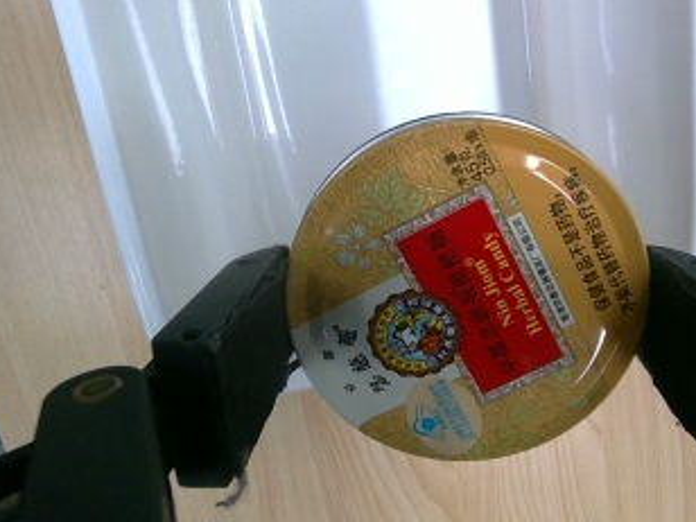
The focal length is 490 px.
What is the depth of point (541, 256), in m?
0.086
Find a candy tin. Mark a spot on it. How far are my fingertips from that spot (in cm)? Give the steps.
Where the fingertips would meet: at (462, 279), depth ≈ 11.2 cm
Candy tin: at (468, 267), depth ≈ 8.6 cm
Ahead = object depth − fingertip depth = 8.6 − 11.2 = -2.6 cm
Right of the fingertips ≈ -0.1 cm
Down from the fingertips ≈ -0.3 cm
Straight-line distance = √(ahead² + right² + down²) = √((-2.6)² + (-0.1)² + (-0.3)²) = 2.6 cm
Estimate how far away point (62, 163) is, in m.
0.249
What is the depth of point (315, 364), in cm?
9.2
